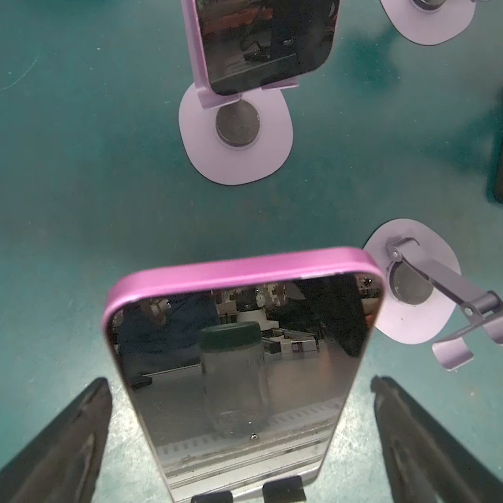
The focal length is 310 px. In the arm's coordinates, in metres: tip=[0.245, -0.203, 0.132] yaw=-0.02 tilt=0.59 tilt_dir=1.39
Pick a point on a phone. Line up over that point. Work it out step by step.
Phone: at (241, 372)
Spot straight below the gripper: (236, 398)
Error right in the image: about 0.001 m
Error up in the image: about 0.009 m
Image right, in the arm's axes = (cos(yaw), sin(yaw)) = (cos(-0.02), sin(-0.02)) = (1.000, -0.020)
Image up, in the arm's axes = (-sin(yaw), cos(yaw)) = (0.020, 1.000)
Move = error right * image right + error up * image up = 0.001 * (1.000, -0.020) + 0.009 * (0.020, 1.000) = (0.001, 0.009) m
New position = tip + move = (0.245, -0.203) + (0.001, 0.009) = (0.246, -0.194) m
Length of the move = sqrt(0.001^2 + 0.009^2) = 0.009 m
Already lined up (within 0.02 m)? 0.009 < 0.02, so yes
